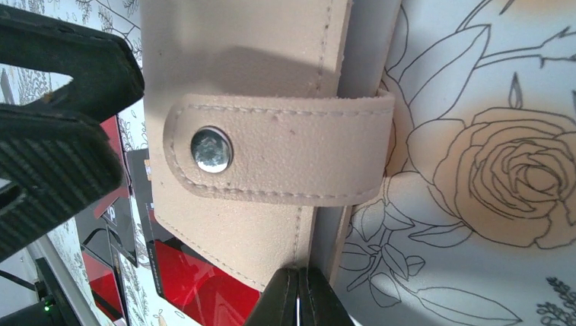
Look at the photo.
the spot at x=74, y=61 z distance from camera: 0.075 meters
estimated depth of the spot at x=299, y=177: 0.067 meters
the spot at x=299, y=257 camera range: 0.087 meters
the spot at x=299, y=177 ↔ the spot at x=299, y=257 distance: 0.030 meters
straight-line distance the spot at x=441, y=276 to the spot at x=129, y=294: 0.228 meters
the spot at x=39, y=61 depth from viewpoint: 0.074 meters
